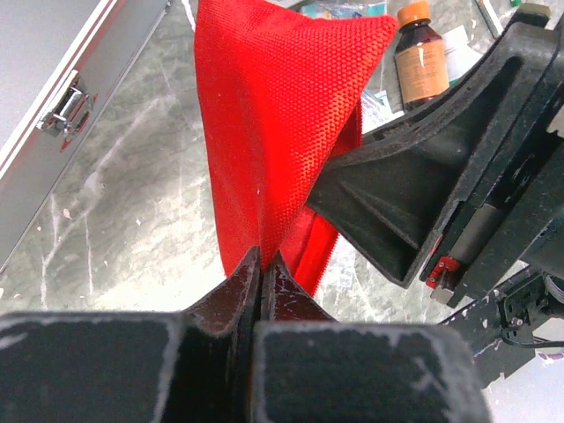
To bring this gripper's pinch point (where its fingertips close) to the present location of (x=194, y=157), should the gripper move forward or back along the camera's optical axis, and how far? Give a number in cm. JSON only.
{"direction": "forward", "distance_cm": 13.2}

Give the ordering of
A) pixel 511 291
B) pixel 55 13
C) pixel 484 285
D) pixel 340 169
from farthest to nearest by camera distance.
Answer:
pixel 511 291 → pixel 55 13 → pixel 340 169 → pixel 484 285

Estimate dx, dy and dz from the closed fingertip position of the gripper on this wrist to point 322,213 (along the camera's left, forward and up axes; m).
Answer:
(-0.018, 0.012, 0.019)

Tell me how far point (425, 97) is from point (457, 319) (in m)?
0.26

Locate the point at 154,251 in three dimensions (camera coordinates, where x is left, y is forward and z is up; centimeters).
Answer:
(10.0, 27.3, -3.0)

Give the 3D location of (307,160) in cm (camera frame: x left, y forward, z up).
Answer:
(-0.8, 10.1, 1.5)

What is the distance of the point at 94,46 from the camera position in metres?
0.15

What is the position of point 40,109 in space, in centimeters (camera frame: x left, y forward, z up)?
(9.8, 14.0, 4.3)

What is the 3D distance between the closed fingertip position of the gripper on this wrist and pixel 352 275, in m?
0.22

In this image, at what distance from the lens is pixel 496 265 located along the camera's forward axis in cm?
11.4

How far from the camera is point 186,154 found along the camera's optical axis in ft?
0.91

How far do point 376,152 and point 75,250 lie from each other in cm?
22.9

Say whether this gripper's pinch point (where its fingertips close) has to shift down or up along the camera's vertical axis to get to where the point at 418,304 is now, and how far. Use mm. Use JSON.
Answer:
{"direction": "down", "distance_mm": 83}

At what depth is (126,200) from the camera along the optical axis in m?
0.26

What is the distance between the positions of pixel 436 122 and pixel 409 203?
0.118ft

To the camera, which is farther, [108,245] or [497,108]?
[108,245]

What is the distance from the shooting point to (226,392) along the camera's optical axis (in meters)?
0.06

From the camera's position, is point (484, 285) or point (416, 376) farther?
point (484, 285)

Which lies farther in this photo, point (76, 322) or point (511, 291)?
point (511, 291)

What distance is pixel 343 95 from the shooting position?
3.69 inches

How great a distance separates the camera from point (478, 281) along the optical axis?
0.399 ft

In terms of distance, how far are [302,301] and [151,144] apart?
0.22 metres

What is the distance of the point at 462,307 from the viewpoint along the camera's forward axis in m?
0.41

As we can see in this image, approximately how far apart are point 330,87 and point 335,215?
2.88 inches

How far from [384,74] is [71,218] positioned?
314 mm

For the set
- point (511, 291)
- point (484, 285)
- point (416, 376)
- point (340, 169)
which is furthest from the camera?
point (511, 291)

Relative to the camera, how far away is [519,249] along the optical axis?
107 mm
